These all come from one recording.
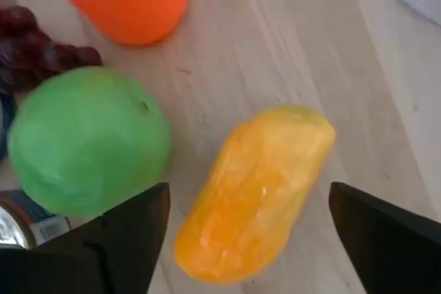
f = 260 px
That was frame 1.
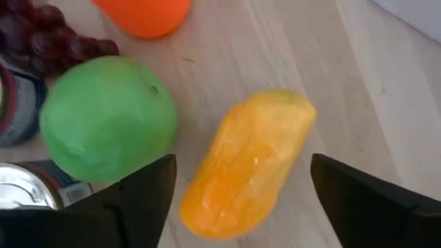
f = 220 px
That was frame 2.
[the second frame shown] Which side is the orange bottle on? left
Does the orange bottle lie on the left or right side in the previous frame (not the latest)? left
